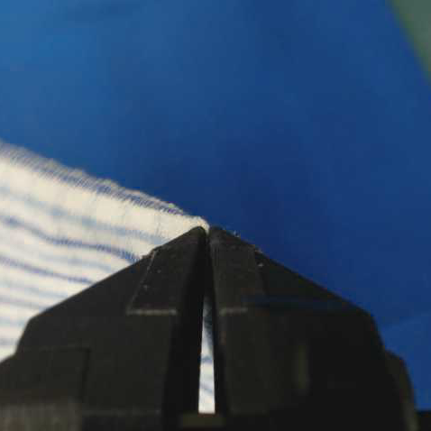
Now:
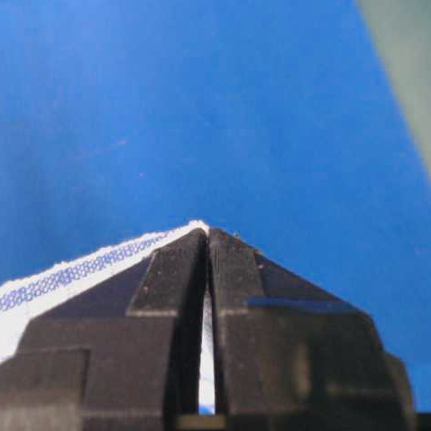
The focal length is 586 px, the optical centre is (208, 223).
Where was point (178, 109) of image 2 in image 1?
[237, 98]
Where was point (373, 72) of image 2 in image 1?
[402, 59]
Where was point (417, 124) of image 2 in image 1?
out of view
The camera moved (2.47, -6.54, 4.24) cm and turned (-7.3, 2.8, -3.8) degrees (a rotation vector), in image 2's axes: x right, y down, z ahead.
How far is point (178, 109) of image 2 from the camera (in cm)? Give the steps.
Same point in image 1: (237, 98)
Lens distortion: small
Corrected for the turn = (237, 98) rotated by (7.3, -2.8, 3.8) degrees = (220, 19)
Disparity in y = 19 - 109 = -90 px
Pixels from centre = 19 - 223 = -204 px
Depth = (focal length * move down - pixels from centre * move ahead) / disparity = (586 * (-6.54) - (-204) * 4.24) / (-90) = (-3832.44 - (-864.96)) / (-90) = -2967.48 / (-90) = 33.0 cm
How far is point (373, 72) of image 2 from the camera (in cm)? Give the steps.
Same point in image 1: (402, 59)
Lens distortion: small
Corrected for the turn = (402, 59) rotated by (7.3, -2.8, 3.8) degrees = (392, -9)
Disparity in y = -9 - 72 = -81 px
Pixels from centre = -9 - 223 = -232 px
Depth = (focal length * move down - pixels from centre * move ahead) / disparity = (586 * (-6.54) - (-232) * 4.24) / (-81) = (-3832.44 - (-983.68)) / (-81) = -2848.76 / (-81) = 35.2 cm
